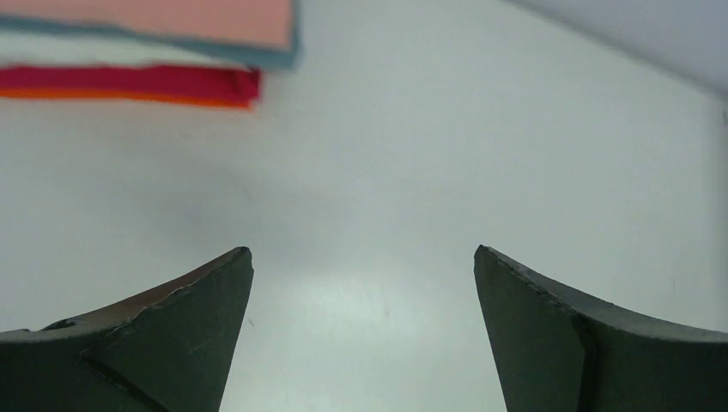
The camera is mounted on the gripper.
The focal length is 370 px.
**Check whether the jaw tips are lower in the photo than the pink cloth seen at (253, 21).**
Yes.

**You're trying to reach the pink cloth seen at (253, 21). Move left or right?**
Going by the photo, left.

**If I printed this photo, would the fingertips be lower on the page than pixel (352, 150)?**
Yes.

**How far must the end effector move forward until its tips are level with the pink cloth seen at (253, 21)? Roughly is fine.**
About 0.24 meters.

